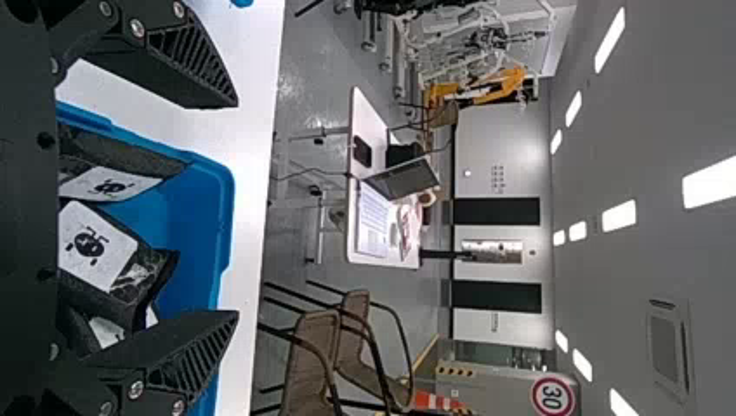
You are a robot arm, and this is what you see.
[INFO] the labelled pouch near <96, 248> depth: 0.33 m
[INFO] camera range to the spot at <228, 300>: 0.56 m
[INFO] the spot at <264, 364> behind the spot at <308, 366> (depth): 0.47 m
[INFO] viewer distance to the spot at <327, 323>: 1.68 m
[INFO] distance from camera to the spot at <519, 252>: 8.58 m
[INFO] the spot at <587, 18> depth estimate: 6.14 m
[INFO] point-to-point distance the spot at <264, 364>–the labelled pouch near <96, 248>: 1.89 m
